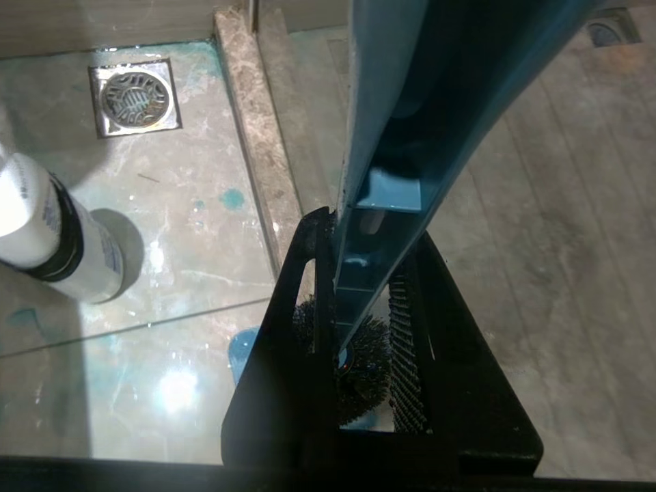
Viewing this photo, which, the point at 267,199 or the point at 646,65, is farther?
the point at 646,65

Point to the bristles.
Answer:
(363, 373)

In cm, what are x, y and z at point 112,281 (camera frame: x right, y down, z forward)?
(-21.9, 3.6, 43.7)

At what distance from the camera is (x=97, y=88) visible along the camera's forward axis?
1.749 feet

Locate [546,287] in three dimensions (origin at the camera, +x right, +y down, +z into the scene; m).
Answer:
(0.283, 0.054, 0.575)

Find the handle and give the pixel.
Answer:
[384, 204]

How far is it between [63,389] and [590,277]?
0.65 metres

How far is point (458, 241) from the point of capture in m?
0.57

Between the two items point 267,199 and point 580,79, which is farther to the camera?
point 580,79

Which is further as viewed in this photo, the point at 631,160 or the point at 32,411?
the point at 631,160

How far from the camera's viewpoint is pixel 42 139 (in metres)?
0.50

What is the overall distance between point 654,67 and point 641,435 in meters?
0.58

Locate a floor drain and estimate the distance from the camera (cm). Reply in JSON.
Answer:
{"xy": [136, 100], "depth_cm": 54.0}

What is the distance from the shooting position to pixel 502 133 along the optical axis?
0.63 metres

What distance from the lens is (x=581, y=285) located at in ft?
1.92

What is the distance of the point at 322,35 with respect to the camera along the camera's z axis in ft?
2.04

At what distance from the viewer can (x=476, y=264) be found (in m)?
0.57

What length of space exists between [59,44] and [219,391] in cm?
45.6

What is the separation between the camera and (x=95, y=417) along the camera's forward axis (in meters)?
0.44

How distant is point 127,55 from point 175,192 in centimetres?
20.0
